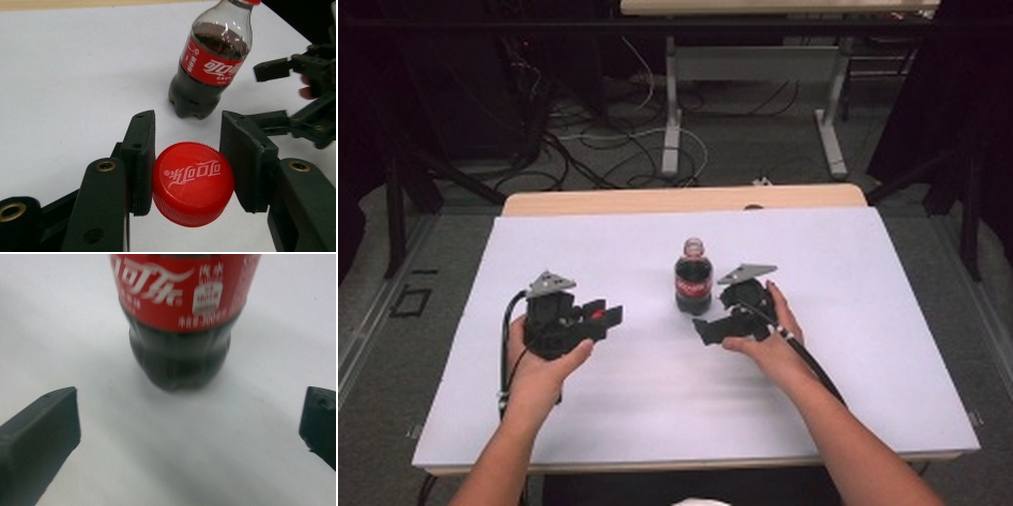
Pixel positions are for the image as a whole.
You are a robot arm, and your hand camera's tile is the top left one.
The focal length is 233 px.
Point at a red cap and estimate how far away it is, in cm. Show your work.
Position in the image: (191, 184)
Edges: (193, 142), (193, 226)
Span in pixels = 226 − 142 = 84 px
Physical span ≈ 3.2 cm
Distance = focal length × physical span / span in pixels = 233 × 3.2 / 84 = 8.9 cm
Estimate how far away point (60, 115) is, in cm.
23.9
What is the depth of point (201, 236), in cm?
20.9
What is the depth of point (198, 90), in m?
0.246
